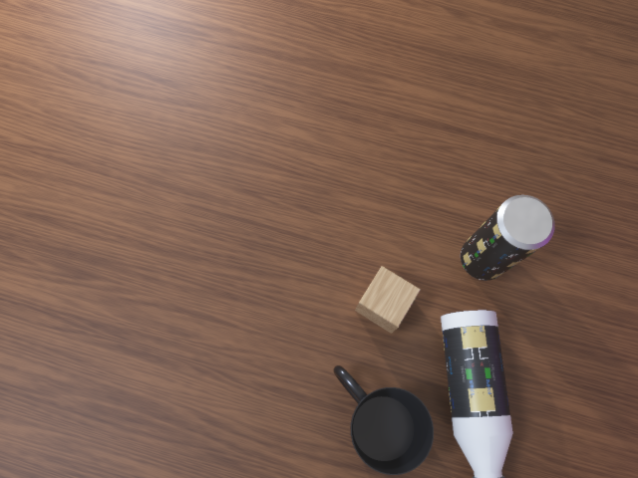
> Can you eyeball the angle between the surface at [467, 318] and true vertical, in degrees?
70
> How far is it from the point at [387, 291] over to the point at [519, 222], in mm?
147
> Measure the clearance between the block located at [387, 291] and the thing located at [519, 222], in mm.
68
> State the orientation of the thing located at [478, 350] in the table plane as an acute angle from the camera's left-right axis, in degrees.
87
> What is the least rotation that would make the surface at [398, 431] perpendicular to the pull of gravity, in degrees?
0
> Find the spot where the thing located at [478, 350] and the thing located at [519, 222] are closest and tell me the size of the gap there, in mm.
41
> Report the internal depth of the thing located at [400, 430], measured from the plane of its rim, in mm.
59
